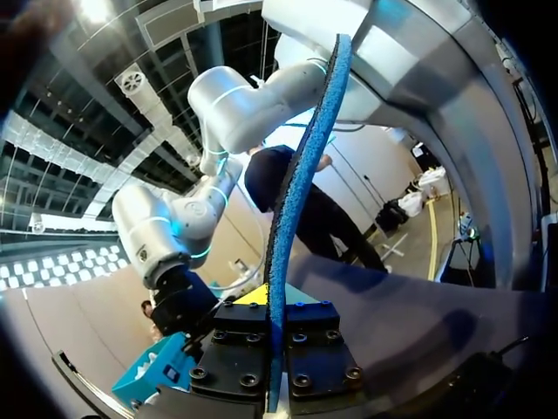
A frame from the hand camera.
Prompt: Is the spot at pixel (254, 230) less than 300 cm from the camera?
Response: Yes.

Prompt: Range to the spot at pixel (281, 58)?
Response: 38 cm.

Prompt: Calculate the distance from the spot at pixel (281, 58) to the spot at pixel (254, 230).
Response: 196 cm.

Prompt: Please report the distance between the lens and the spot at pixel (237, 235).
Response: 222 cm.

